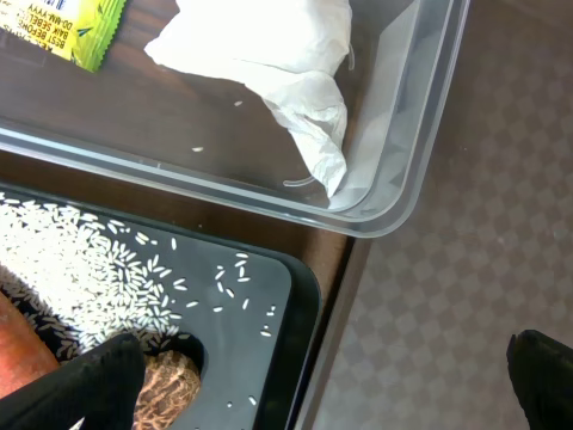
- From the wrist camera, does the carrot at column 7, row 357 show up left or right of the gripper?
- left
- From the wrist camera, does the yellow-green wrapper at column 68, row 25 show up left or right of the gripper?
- left
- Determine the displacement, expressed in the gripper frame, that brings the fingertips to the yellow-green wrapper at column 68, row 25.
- 125 mm left, then 73 mm up, then 137 mm forward
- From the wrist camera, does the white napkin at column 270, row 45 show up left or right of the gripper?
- left
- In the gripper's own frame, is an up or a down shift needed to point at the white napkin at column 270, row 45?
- up
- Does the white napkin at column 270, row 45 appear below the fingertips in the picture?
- no
